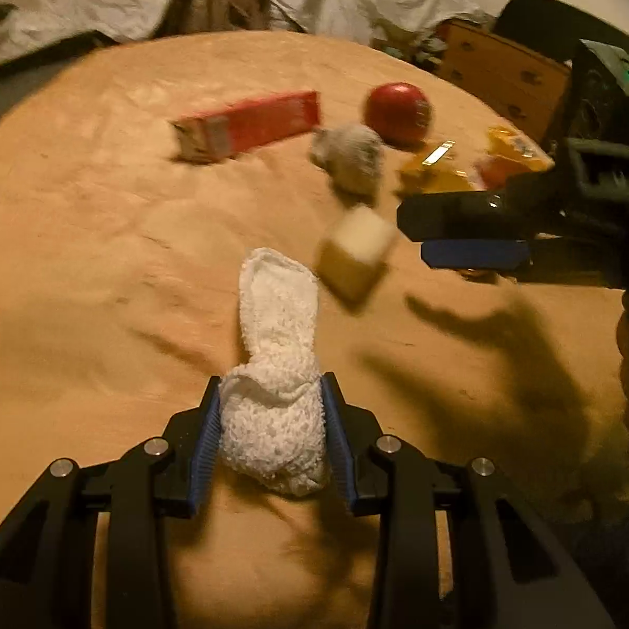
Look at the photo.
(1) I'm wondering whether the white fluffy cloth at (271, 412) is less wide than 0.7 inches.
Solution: no
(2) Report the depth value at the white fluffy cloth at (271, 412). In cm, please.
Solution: 10.3 centimetres, roughly.
